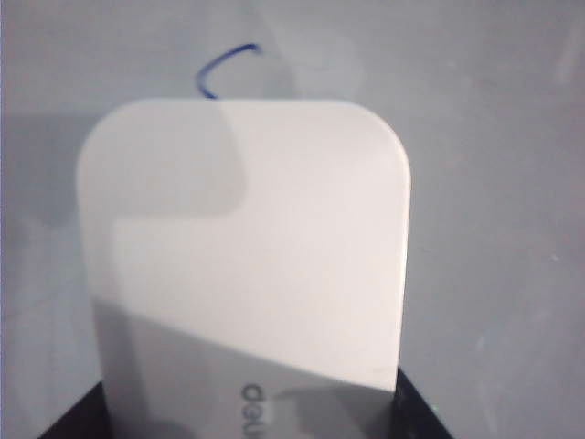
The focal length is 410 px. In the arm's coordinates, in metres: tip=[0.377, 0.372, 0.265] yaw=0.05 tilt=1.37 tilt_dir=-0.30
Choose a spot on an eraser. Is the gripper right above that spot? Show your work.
Eraser: at (248, 257)
Spot straight below the gripper: (258, 380)
Error right in the picture: about 0.016 m (measured parallel to the ground, though from here the point appears left of the landing spot)
Error up in the picture: about 0.025 m
Picture right, in the arm's axes = (cos(yaw), sin(yaw)) = (cos(0.05), sin(0.05)) = (0.999, 0.050)
Picture up, in the arm's axes = (-sin(yaw), cos(yaw)) = (-0.050, 0.999)
Move = error right * picture right + error up * picture up = 0.016 * (0.999, 0.050) + 0.025 * (-0.050, 0.999) = (0.015, 0.026) m
New position = tip + move = (0.377, 0.372) + (0.015, 0.026) = (0.392, 0.398) m
Length of the move = sqrt(0.015^2 + 0.026^2) = 0.030 m
Lined up (within 0.02 m)? 0.030 >= 0.02, so no
